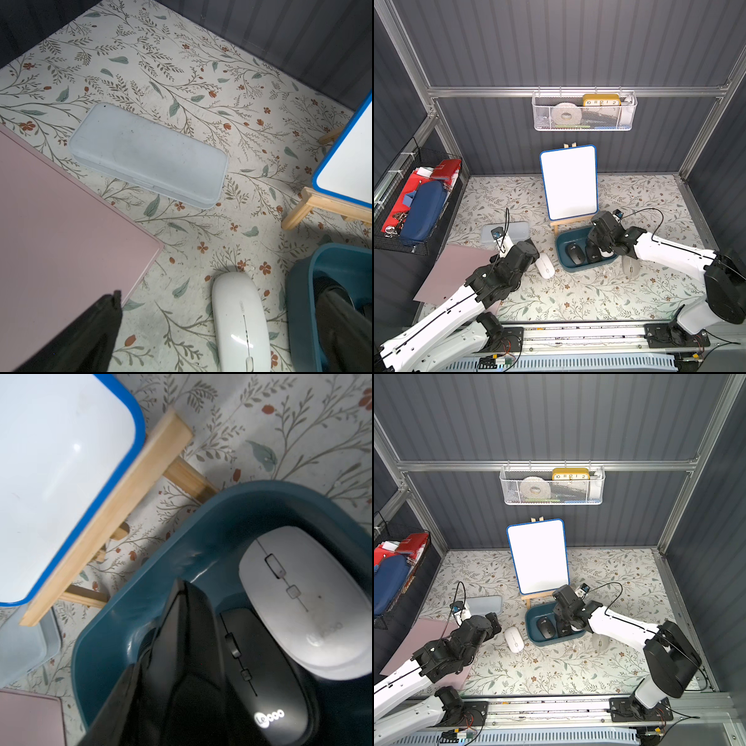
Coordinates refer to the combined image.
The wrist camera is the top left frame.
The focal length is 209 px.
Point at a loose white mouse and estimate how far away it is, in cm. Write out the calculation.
Location: (241, 324)
Opposite edges: (214, 326), (265, 319)
Span in the image = sqrt((265 - 214)^2 + (326 - 319)^2) = 51 px
Physical span: about 5.8 cm
Depth = focal length * physical span / span in the image = 209 * 5.8 / 51 = 23.8 cm
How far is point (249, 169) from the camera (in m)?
0.357
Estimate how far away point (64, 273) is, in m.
0.223
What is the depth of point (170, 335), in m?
0.230
